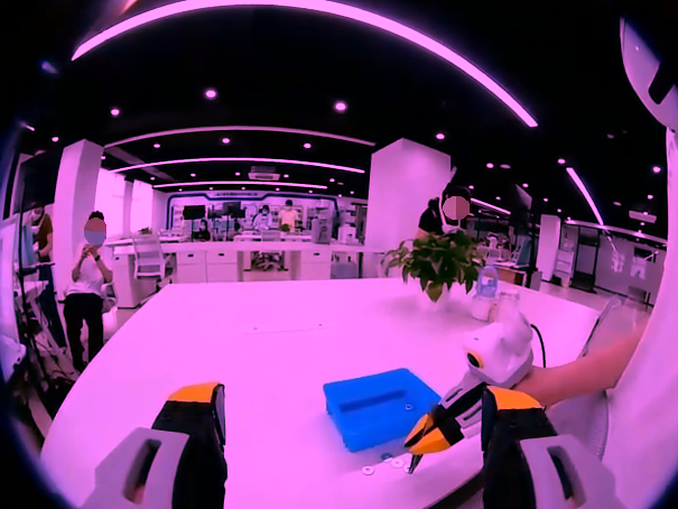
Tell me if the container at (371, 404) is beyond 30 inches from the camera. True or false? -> false
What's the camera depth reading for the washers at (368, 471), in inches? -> 8.4 inches
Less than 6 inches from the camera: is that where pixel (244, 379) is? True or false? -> false
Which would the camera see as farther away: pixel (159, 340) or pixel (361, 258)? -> pixel (361, 258)
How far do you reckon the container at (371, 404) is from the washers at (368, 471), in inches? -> 5.8 inches
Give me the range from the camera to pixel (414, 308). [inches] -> 35.2 inches
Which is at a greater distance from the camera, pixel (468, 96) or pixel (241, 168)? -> pixel (241, 168)
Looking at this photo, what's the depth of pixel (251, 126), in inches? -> 126.4 inches
